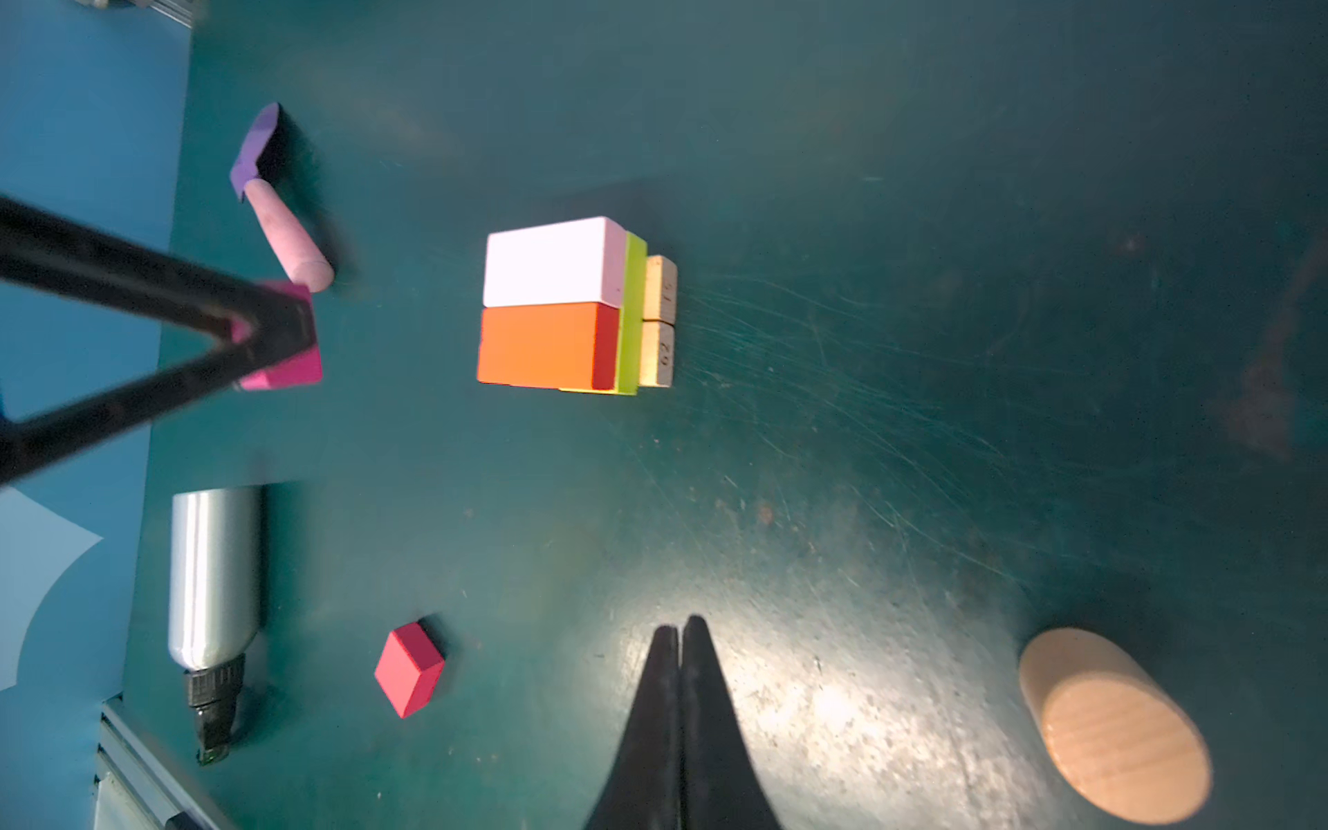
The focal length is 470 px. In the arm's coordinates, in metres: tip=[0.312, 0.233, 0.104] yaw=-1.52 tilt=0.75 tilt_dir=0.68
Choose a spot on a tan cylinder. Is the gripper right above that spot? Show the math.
Tan cylinder: pixel (1114, 725)
Spot straight below the gripper: (781, 551)
Error right in the picture ~ 0.084 m
Error up in the picture ~ -0.023 m
Picture right, in the arm's axes = (cos(yaw), sin(yaw)) = (cos(-1.52), sin(-1.52)) = (0.051, -0.999)
Picture up, in the arm's axes = (-sin(yaw), cos(yaw)) = (0.999, 0.051)
Move = error right * picture right + error up * picture up = 0.084 * (0.051, -0.999) + (-0.023) * (0.999, 0.051) = (-0.019, -0.085) m
Target = tip + move = (0.312, 0.233) + (-0.019, -0.085) = (0.293, 0.148) m
Distance to move = sqrt((-0.019)**2 + (-0.085)**2) = 0.087 m
Lined up (within 0.02 m)? 0.087 >= 0.02, so no
